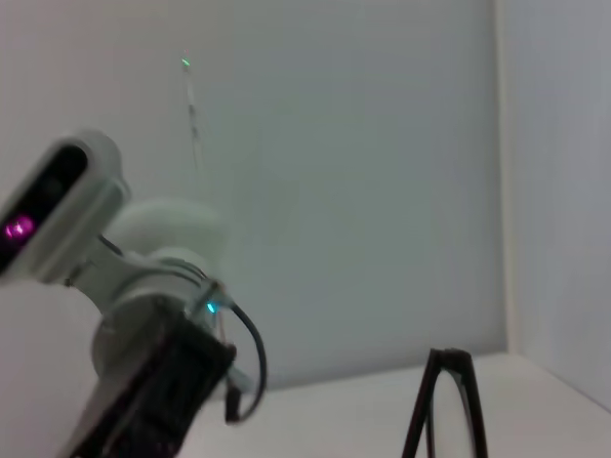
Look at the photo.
What's the depth of the surface at 281,383 in this frame?
A: 1165 millimeters
B: 1631 millimeters
C: 2285 millimeters
D: 832 millimeters
-> D
Tell me how far into the scene the surface at 352,375 sits, measured from the camera.
A: 508 millimeters
B: 304 millimeters
C: 850 millimeters
D: 1422 millimeters
-> C
distance from the surface at 441,56 to the surface at 176,170?
A: 217 millimeters
B: 357 millimeters
-> B
Tell me the distance from the viewpoint to the surface at 176,170.
A: 1218 millimeters
B: 747 millimeters
C: 458 millimeters
-> B
If you measured straight from the surface at 379,210 to the surface at 281,383 with a ruler, what would you get?
A: 266 millimeters
B: 134 millimeters
-> A
